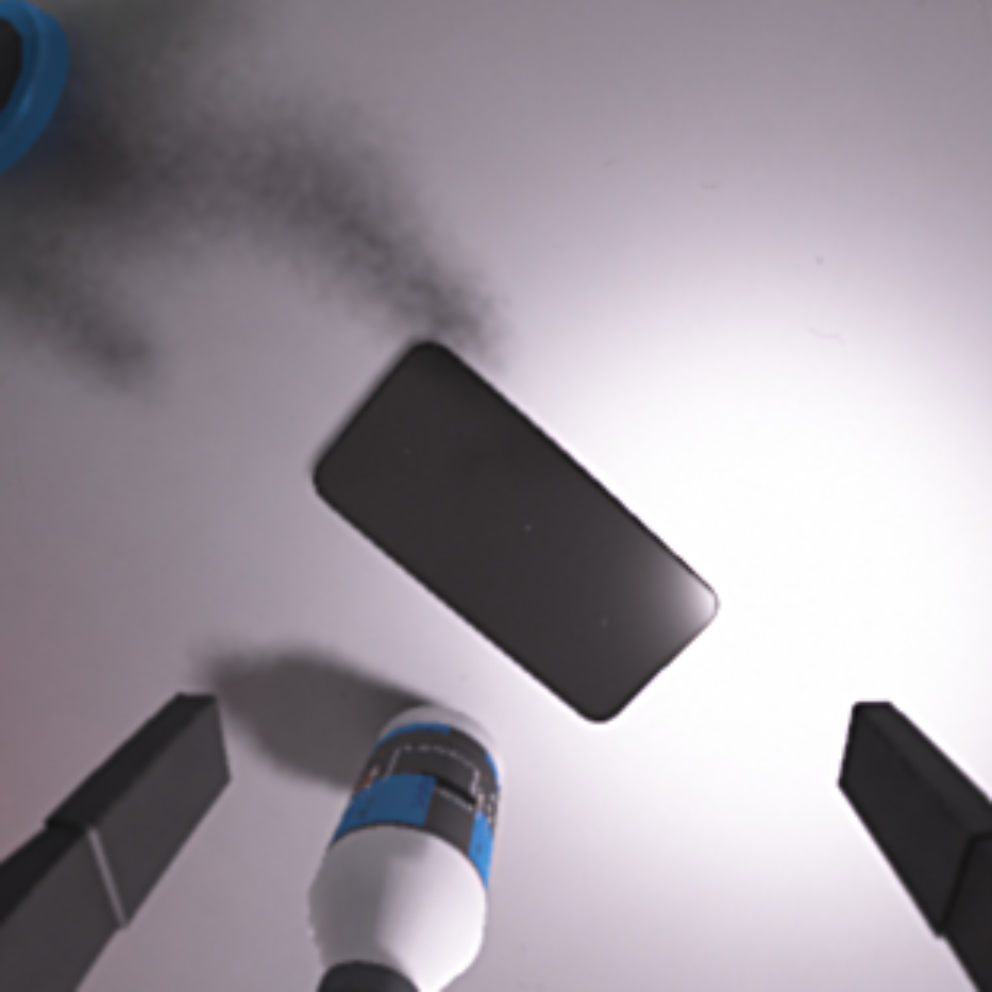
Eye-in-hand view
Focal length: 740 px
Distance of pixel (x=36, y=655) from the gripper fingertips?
12.1 inches
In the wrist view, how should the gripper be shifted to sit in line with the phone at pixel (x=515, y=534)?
left: 0.3 inches and up: 0.0 inches
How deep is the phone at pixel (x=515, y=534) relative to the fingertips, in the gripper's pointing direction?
6.5 inches
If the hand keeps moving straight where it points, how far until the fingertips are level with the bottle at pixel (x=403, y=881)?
2.6 inches
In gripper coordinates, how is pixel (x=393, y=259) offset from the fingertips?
left: 2.1 inches, up: 4.1 inches and forward: 6.8 inches
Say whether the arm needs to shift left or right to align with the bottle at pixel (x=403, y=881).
left
